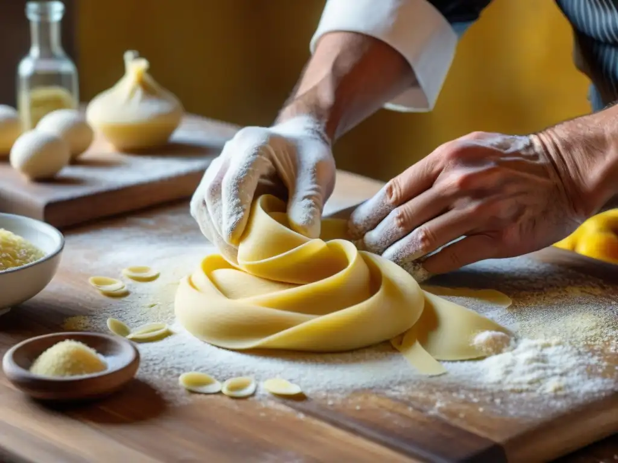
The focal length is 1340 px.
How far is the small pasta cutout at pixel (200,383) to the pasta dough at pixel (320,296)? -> 10.7 cm
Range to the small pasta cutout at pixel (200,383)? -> 82.3 cm
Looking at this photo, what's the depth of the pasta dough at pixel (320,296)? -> 88.0 cm
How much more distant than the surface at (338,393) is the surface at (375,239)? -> 15.3 cm
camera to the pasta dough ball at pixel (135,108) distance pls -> 122.4 cm
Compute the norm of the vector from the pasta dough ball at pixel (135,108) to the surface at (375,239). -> 34.8 cm
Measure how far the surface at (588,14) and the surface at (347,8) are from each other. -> 20.0 cm
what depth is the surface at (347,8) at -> 112.8 cm
